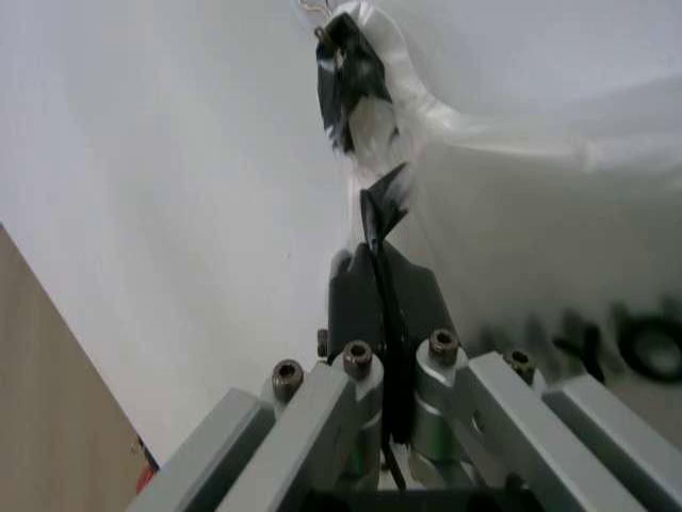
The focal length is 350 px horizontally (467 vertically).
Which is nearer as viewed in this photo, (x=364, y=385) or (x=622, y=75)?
(x=364, y=385)

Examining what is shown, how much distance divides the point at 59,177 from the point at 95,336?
264mm

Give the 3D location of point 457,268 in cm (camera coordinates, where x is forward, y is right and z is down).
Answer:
(19.6, 6.8, 0.5)

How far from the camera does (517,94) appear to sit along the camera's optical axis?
0.167 m

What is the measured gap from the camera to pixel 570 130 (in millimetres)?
150

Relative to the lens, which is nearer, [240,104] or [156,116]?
[240,104]

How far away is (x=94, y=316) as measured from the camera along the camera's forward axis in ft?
1.979

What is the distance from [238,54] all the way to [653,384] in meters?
0.280

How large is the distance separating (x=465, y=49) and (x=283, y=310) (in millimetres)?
221

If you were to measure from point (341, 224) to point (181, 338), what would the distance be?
1.016ft

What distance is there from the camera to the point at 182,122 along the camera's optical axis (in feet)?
0.994

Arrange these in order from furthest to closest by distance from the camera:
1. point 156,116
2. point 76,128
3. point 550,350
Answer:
point 76,128, point 156,116, point 550,350

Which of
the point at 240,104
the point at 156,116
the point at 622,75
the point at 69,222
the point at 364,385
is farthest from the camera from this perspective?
the point at 69,222

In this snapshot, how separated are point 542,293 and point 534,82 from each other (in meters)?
0.078

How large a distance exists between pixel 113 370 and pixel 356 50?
0.694 meters

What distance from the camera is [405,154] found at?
0.593ft

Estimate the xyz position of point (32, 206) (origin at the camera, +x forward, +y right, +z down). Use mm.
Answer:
(560, -501, -62)

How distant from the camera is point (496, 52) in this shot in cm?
16.6

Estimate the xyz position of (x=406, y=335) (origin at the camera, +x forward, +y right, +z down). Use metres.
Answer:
(0.094, 0.019, 0.016)

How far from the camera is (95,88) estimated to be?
351mm

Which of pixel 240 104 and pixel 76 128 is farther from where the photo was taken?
pixel 76 128

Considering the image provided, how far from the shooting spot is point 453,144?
175mm

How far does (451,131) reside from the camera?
0.175m
